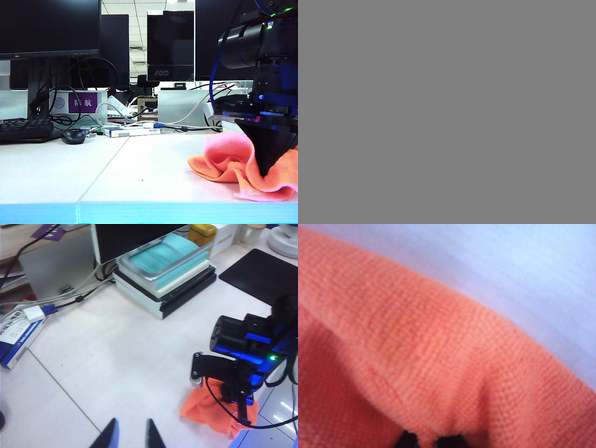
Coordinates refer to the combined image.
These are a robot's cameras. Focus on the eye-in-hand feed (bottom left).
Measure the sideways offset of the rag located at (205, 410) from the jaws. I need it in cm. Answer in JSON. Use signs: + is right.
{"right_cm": 11.3}

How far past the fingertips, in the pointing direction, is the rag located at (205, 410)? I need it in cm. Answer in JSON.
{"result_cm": 24.2}

